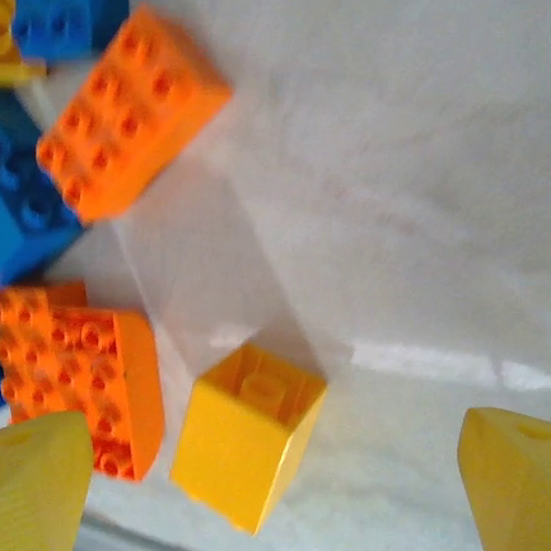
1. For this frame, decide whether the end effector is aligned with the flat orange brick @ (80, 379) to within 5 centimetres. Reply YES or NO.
NO
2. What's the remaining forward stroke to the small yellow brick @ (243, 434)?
1.3 inches
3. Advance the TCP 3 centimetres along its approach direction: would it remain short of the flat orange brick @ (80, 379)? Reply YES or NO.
YES
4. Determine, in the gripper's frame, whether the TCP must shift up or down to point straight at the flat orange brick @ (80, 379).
down
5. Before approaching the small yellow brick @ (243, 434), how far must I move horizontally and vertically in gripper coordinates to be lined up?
0.3 inches left, 1.4 inches down
